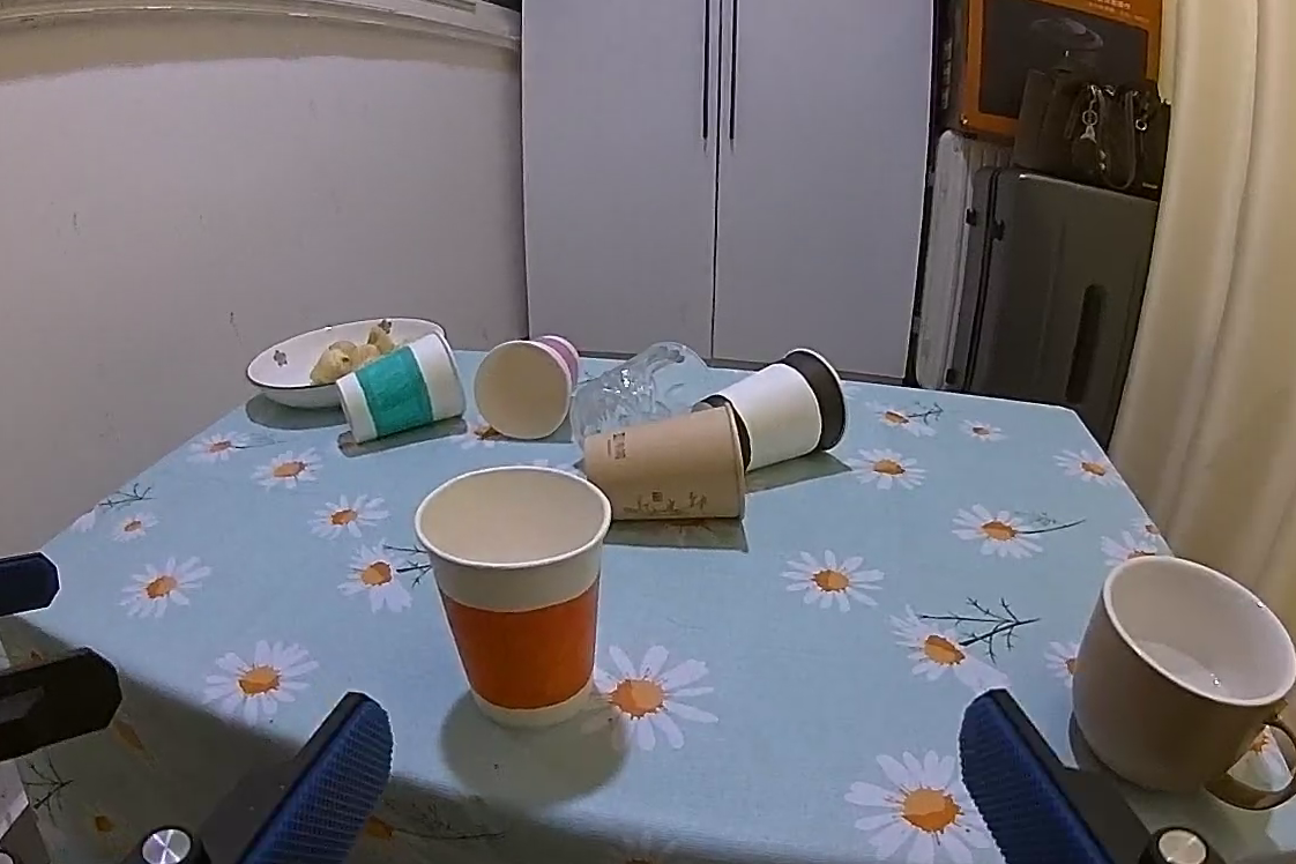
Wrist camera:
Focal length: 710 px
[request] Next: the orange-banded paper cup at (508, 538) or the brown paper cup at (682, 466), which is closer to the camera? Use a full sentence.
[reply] Of the orange-banded paper cup at (508, 538) and the brown paper cup at (682, 466), the camera is closer to the orange-banded paper cup.
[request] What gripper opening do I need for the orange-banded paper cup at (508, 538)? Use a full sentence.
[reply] To fit around the orange-banded paper cup at (508, 538), the fingers should spread 0.059 m.
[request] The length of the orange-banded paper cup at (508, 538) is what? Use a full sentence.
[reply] The longest visible dimension of the orange-banded paper cup at (508, 538) is 0.104 m.
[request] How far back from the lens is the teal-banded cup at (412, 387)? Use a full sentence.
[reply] The range from the camera to the teal-banded cup at (412, 387) is 0.512 m.
